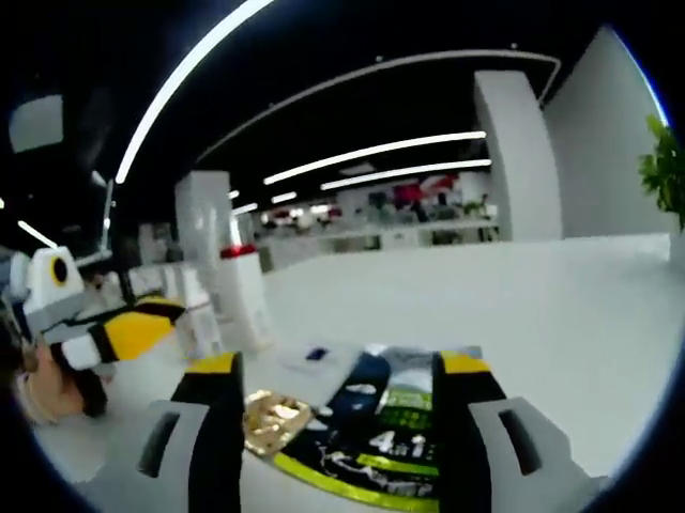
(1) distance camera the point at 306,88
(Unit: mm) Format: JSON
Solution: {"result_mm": 2264}
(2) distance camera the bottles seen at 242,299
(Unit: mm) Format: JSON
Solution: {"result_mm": 239}
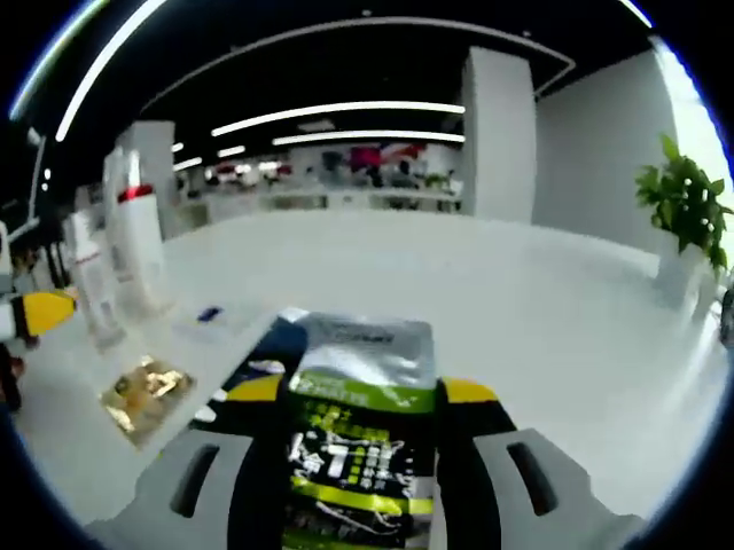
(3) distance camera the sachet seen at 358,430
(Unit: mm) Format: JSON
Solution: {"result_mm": 97}
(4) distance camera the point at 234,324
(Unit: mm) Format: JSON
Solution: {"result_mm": 181}
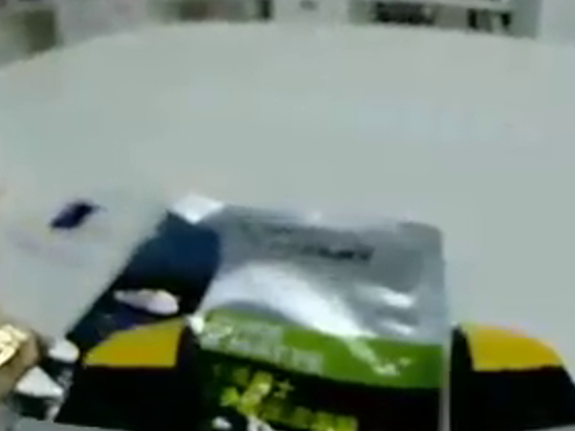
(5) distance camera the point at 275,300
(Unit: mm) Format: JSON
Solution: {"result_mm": 149}
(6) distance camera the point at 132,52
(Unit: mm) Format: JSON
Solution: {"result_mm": 587}
